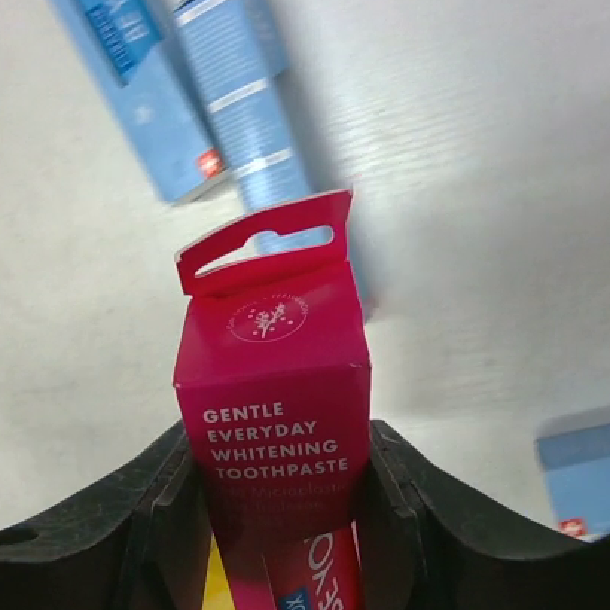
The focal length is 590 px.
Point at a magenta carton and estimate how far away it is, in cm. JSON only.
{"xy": [271, 372], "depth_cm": 10.0}
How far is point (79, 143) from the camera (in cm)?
32.0
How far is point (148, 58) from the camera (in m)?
0.262
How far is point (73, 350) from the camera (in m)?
0.361
